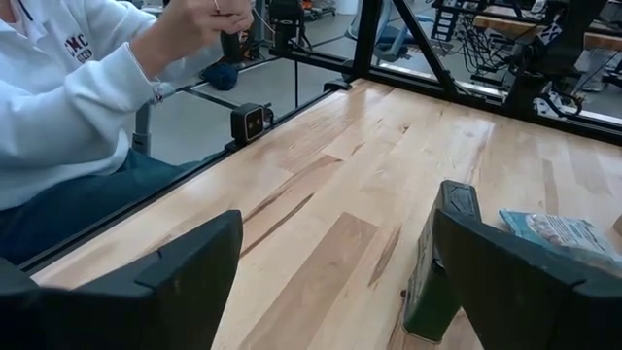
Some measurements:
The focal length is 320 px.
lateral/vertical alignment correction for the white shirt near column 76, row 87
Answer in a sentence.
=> Translate 29.4 centimeters left and 2.2 centimeters up.
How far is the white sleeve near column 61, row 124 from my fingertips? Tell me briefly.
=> Around 43.6 centimeters to the white sleeve near column 61, row 124.
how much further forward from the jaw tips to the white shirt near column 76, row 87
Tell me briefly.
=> About 29.5 centimeters, forward only.
